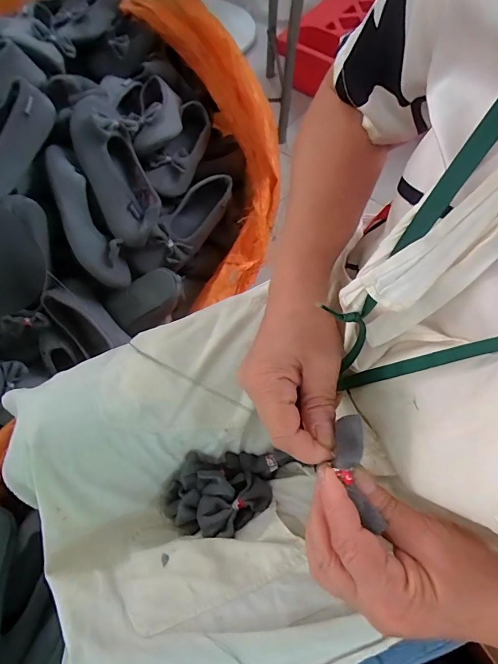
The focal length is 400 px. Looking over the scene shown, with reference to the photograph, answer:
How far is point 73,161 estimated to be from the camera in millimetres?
657

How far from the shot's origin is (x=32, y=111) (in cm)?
61.2

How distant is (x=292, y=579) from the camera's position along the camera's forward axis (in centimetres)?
30.6

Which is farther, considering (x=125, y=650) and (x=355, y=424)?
(x=125, y=650)

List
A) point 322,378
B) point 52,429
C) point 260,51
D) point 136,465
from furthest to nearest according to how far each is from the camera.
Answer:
1. point 260,51
2. point 136,465
3. point 52,429
4. point 322,378

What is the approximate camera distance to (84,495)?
0.370 metres

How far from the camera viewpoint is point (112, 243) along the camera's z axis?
0.626 metres

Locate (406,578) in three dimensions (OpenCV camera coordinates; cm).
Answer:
(8.4, 13.2, 21.3)

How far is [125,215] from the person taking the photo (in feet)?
2.122

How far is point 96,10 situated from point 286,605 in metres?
1.094

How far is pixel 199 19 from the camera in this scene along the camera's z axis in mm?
789

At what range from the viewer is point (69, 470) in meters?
0.356

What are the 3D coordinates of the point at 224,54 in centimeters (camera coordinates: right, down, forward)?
(-4.9, -55.0, 79.0)

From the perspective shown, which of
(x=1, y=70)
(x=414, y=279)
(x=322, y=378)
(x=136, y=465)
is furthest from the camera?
(x=1, y=70)

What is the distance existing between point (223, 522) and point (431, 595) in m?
0.198

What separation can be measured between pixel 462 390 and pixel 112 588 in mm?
318

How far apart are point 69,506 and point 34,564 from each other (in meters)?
0.272

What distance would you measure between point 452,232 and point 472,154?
3.3 cm

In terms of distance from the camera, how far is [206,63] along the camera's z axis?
0.809 metres

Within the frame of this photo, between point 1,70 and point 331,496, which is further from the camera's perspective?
point 1,70

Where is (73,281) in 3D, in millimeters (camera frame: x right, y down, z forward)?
(-303, -87, 690)

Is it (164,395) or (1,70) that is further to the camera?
(1,70)

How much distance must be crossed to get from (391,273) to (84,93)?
723 mm
